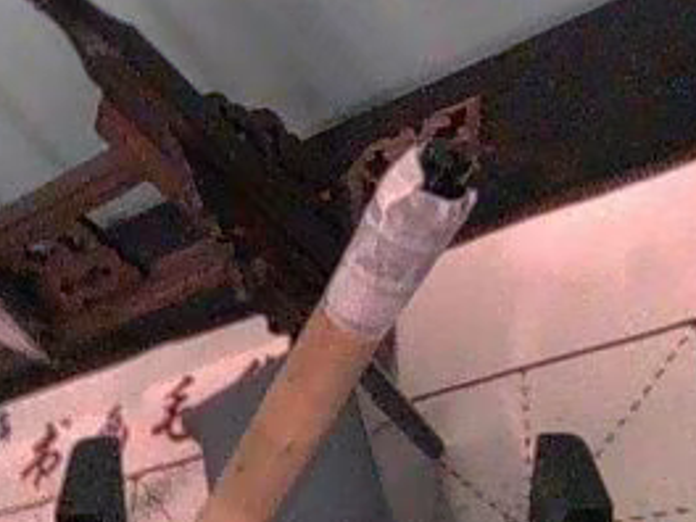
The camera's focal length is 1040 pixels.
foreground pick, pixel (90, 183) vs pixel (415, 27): pixel (90, 183)
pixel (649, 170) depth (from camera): 0.314 meters
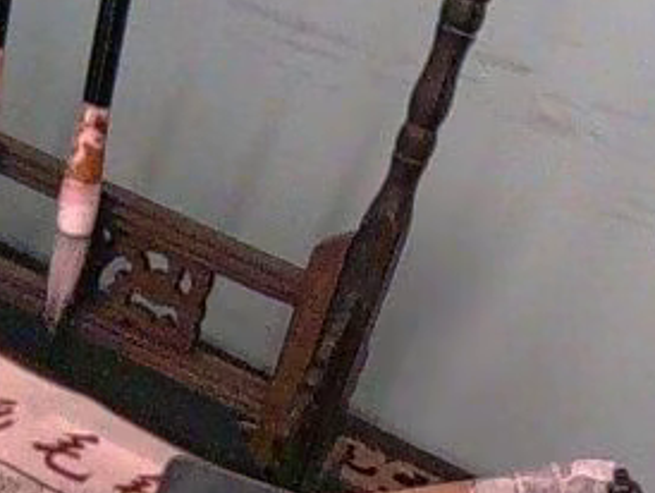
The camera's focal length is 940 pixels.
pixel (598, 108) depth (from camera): 0.380 meters
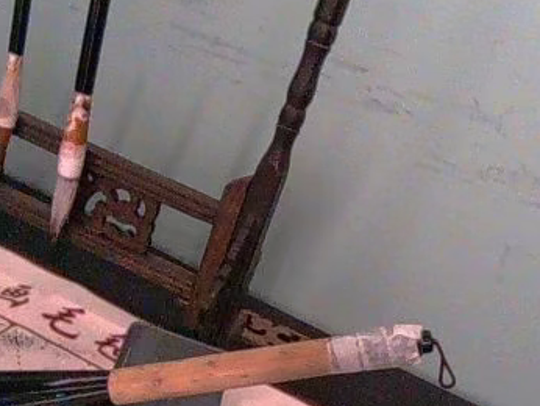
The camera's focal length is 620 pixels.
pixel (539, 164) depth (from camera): 0.365 meters
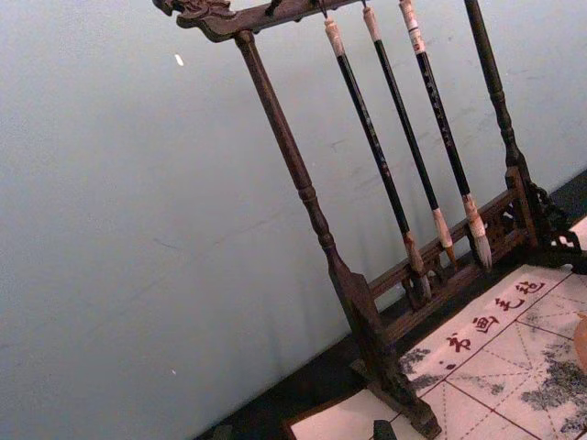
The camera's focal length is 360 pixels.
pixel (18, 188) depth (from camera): 0.312 meters
